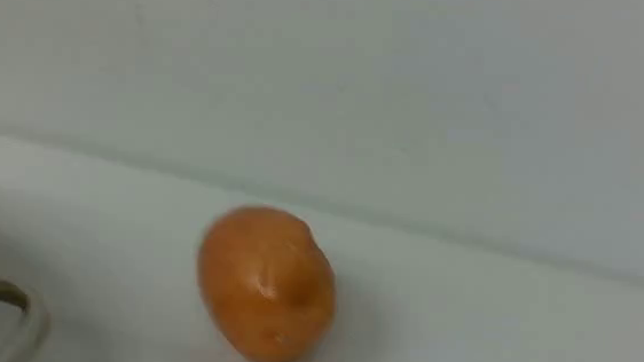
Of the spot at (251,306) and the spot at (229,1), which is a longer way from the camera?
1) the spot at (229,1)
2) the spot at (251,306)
1)
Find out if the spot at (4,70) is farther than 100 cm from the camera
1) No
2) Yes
1)
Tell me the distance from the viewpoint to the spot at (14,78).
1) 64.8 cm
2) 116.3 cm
1)
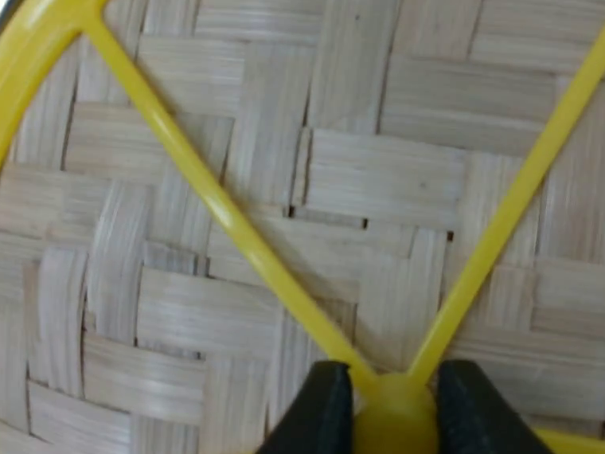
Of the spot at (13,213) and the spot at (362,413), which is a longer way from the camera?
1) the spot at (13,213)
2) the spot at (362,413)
1)
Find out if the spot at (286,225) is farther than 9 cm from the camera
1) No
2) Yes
2)
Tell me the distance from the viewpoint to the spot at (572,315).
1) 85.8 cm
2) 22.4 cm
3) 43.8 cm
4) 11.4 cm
4)
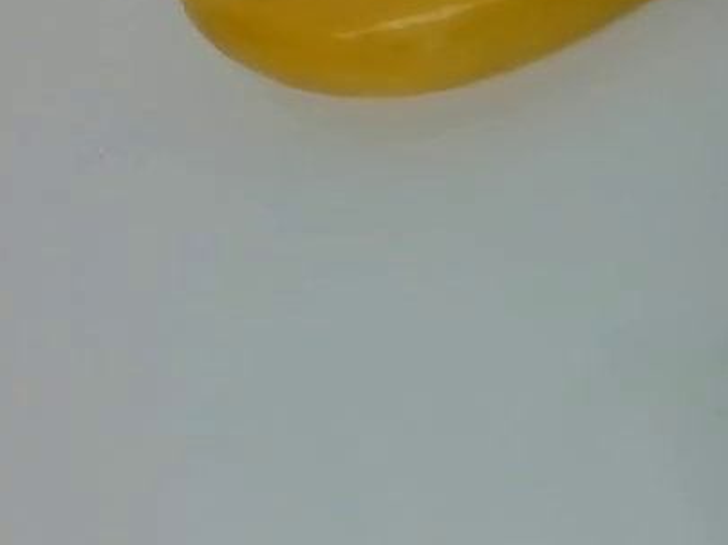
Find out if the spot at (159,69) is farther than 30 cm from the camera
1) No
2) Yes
2)
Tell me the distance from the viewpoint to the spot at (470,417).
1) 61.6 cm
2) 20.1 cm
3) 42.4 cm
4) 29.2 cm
3)
